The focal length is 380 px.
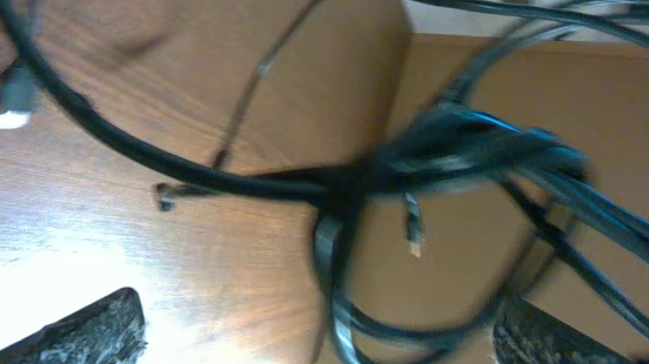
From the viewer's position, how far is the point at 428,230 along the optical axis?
831 millimetres

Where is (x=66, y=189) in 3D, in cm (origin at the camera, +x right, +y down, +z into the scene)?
(-20.1, 0.6, 29.6)

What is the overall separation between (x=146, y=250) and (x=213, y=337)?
0.190m

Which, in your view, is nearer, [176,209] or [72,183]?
[72,183]

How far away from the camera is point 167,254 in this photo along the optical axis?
1.314ft

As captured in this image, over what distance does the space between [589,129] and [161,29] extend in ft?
2.557

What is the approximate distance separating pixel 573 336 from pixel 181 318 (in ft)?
1.467

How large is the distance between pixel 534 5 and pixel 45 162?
2.518 feet

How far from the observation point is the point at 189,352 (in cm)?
47.1

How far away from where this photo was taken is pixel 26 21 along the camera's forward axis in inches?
9.75

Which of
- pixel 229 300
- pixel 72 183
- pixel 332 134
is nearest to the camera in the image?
pixel 72 183

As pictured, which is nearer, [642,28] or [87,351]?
[87,351]

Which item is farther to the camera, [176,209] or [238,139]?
[238,139]

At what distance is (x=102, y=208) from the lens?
325 millimetres

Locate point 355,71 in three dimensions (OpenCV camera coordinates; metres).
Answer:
(0.056, -0.199, 0.683)

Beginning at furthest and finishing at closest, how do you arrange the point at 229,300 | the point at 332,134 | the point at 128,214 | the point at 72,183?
the point at 332,134 → the point at 229,300 → the point at 128,214 → the point at 72,183

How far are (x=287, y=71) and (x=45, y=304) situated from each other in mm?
363

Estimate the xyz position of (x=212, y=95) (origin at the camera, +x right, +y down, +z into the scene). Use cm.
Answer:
(-11.9, -9.2, 40.3)

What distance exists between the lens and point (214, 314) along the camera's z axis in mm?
495

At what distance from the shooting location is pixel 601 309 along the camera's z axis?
0.680 metres

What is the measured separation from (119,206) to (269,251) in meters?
0.271

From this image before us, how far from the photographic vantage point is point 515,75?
0.812 meters

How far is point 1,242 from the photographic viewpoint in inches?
10.49
